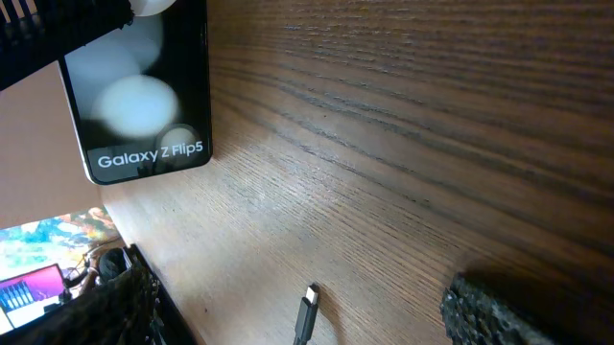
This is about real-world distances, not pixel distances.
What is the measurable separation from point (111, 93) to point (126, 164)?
4.3 cm

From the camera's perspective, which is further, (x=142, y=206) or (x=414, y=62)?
(x=142, y=206)

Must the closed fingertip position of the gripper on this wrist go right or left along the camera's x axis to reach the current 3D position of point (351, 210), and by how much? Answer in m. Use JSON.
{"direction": "right", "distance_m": 0.019}

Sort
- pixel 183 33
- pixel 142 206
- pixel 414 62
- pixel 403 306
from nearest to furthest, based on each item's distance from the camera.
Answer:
pixel 414 62, pixel 403 306, pixel 183 33, pixel 142 206

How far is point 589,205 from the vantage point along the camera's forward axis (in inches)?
2.74

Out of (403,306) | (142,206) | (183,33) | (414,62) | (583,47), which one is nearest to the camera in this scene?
(583,47)

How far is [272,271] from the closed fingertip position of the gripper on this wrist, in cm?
10.1

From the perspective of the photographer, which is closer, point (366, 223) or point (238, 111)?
point (366, 223)

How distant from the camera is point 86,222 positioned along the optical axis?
2.21 m

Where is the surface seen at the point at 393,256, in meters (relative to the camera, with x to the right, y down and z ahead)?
(0.033, 0.032, 0.116)

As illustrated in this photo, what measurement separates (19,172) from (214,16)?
2.616 ft

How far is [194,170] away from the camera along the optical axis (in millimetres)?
245

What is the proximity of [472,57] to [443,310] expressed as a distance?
0.250ft

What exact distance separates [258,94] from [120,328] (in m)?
0.11

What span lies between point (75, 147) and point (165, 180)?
23.65 inches

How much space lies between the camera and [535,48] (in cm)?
7.0

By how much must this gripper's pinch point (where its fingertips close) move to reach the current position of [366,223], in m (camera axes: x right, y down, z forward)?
(0.025, -0.014, 0.027)

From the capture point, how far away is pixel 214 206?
0.23m

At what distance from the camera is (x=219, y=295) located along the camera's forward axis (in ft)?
0.91

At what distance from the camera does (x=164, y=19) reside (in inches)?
6.47

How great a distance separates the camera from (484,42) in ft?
0.25

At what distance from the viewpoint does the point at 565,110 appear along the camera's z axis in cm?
6.9

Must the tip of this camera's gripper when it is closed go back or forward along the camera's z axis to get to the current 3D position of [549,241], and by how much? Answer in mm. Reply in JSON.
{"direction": "back", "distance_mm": 18}

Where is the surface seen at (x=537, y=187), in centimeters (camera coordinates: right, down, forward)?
(5.8, 0.4, 7.6)

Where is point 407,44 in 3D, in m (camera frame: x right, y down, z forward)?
(0.031, -0.038, 0.092)

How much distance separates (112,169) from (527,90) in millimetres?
203

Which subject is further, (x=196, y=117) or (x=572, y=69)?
(x=196, y=117)
